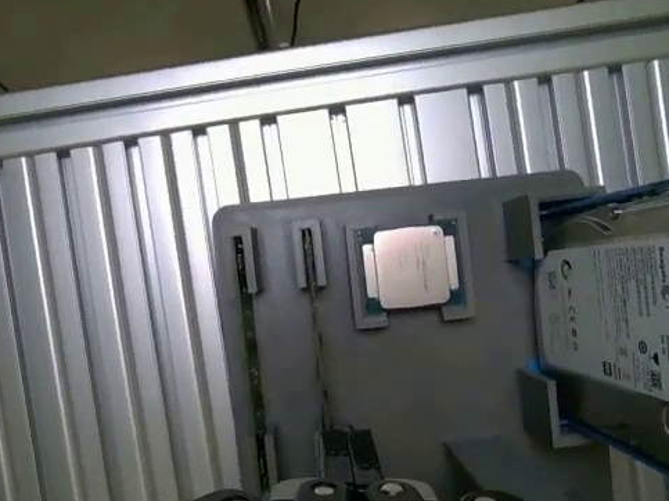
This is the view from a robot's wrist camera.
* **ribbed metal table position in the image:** x=25, y=363
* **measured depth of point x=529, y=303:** 30.7 centimetres
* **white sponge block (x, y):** Not in view
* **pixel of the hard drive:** x=619, y=316
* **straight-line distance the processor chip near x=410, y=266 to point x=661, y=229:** 12.2 centimetres
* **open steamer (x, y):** Not found
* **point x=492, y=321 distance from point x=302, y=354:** 10.7 centimetres
